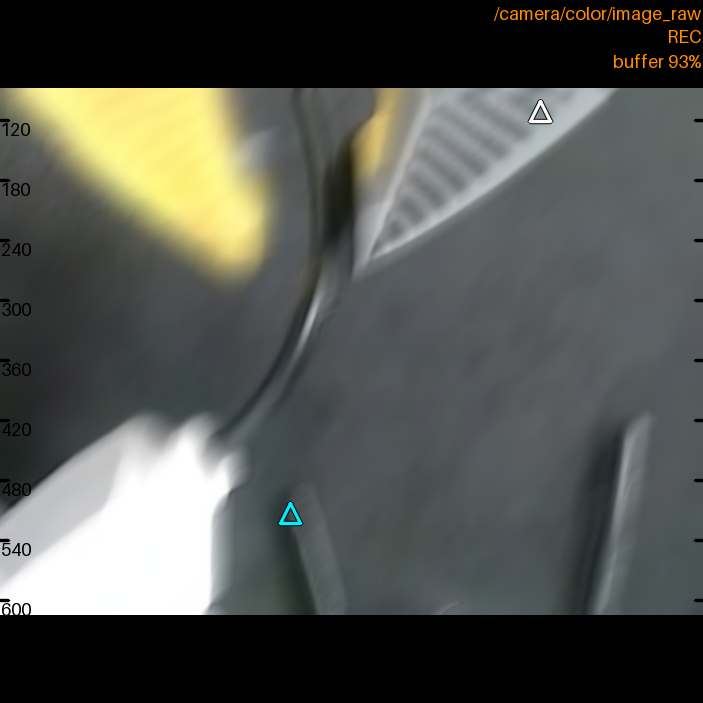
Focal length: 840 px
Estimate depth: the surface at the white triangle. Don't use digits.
Nine centimetres.
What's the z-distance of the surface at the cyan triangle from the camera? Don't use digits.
Fifteen centimetres.
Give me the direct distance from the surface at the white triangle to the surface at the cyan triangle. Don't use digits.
Nine centimetres.
